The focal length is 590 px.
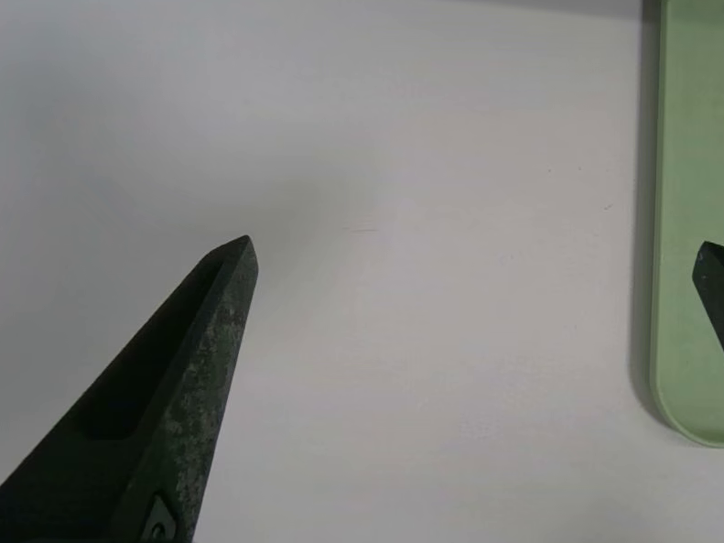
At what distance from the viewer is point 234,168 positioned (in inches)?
12.09

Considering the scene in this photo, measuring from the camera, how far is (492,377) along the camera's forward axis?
28.9 cm

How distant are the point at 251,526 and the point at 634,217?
0.807 feet

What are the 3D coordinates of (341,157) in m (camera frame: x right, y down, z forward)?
(-0.009, -0.058, 0.306)

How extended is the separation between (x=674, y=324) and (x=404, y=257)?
0.470 ft

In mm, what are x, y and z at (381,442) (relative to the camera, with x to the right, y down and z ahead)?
(10, 83, 288)

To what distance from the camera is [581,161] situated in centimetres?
30.1

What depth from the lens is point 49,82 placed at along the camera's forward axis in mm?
316

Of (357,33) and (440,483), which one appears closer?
(440,483)

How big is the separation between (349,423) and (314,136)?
0.145 metres

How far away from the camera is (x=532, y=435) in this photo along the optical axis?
28.5 centimetres

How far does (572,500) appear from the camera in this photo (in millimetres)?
280

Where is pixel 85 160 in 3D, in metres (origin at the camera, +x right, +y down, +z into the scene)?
(-0.136, -0.055, 0.310)

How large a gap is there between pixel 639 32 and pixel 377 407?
245 millimetres

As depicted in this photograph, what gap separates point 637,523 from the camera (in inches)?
10.93

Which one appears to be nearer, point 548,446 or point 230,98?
point 548,446

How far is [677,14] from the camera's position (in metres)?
0.308

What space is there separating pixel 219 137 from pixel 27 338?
133 millimetres

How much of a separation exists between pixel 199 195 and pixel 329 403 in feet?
0.400

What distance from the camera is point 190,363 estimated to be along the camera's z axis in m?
0.090

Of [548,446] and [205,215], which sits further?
[205,215]
